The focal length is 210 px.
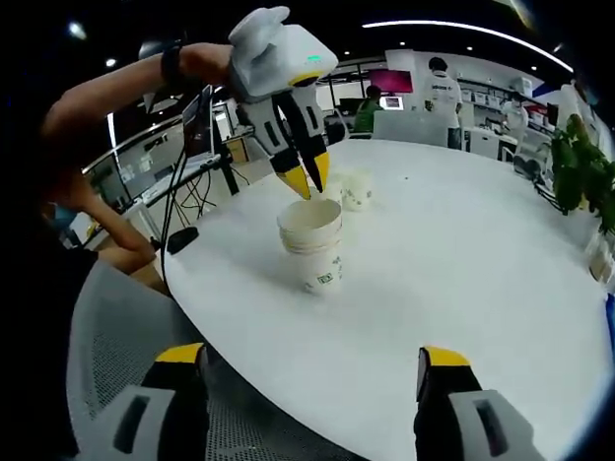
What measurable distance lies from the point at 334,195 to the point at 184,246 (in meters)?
0.388

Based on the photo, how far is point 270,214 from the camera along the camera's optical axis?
0.503m

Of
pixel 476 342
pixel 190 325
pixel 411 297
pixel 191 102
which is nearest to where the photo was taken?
pixel 476 342

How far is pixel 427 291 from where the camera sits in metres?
0.235

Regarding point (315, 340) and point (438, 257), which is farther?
point (438, 257)

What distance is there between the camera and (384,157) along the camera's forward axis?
75.7 cm

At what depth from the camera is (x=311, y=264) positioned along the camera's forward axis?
23.0 centimetres

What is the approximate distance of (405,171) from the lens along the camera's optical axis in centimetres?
59.4

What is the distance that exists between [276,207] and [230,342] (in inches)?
14.28

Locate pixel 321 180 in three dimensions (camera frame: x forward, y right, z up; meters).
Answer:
(0.230, 0.016, 0.056)

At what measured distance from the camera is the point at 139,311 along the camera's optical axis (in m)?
0.219

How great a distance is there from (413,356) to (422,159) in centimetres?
75.2

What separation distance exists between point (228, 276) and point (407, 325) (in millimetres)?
294

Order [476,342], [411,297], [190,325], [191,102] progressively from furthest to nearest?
[191,102] → [190,325] → [411,297] → [476,342]

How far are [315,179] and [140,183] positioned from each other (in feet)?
19.547

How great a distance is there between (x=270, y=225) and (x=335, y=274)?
25.0 cm

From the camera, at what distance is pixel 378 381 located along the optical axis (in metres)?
0.158

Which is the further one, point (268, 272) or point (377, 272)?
point (268, 272)

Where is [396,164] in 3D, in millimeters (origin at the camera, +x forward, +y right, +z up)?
(669, 316, 244)

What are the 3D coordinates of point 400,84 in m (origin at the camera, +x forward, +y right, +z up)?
(2.231, 1.316, 2.167)

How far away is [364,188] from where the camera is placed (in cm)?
39.4

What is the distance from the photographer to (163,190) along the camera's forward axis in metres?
0.465
